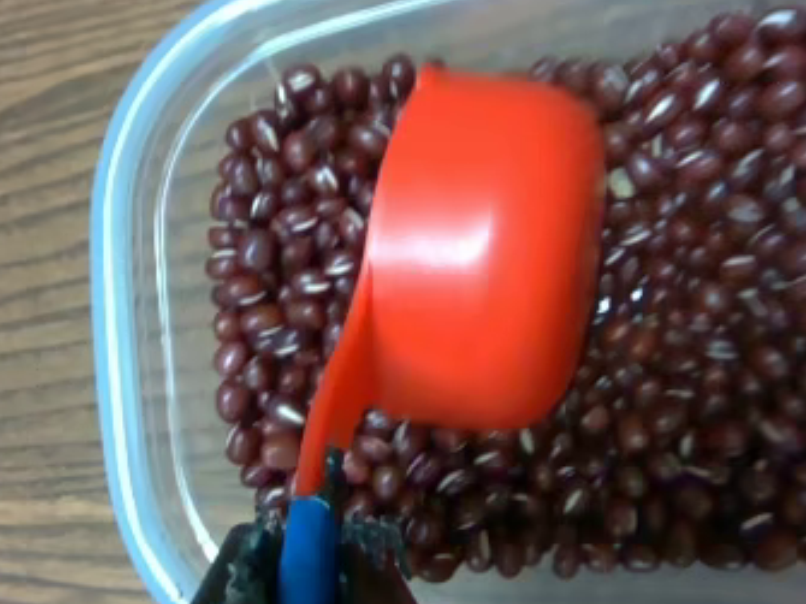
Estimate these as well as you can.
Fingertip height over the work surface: 91 mm
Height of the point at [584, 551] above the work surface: 37 mm
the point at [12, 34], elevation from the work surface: 0 mm
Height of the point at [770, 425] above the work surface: 35 mm
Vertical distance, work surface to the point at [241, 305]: 52 mm
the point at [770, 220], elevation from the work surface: 35 mm
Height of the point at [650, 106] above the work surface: 37 mm
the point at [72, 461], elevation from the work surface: 0 mm
